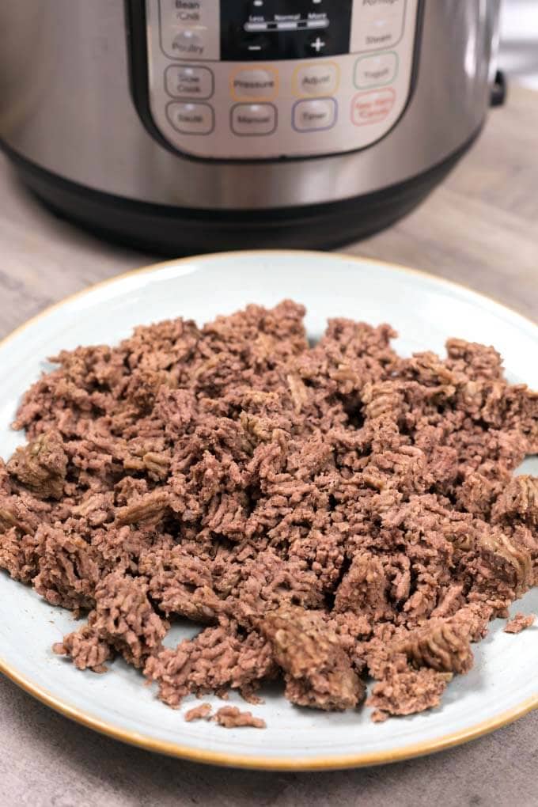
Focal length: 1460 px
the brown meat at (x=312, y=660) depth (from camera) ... 22.9 inches
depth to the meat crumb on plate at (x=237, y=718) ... 23.2 inches
